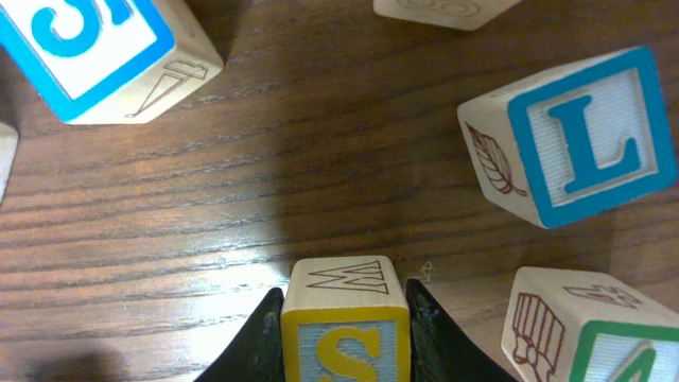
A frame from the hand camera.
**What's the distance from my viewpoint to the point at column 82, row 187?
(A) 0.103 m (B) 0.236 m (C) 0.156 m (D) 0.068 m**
(A) 0.103 m

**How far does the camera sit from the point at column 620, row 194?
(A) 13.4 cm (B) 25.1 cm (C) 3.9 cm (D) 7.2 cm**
(D) 7.2 cm

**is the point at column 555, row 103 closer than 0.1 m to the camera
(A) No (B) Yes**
(B) Yes

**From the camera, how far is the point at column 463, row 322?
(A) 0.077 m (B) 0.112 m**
(B) 0.112 m

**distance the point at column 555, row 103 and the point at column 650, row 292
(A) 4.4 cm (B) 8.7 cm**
(B) 8.7 cm

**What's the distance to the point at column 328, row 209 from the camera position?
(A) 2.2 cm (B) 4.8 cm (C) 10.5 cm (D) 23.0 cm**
(C) 10.5 cm

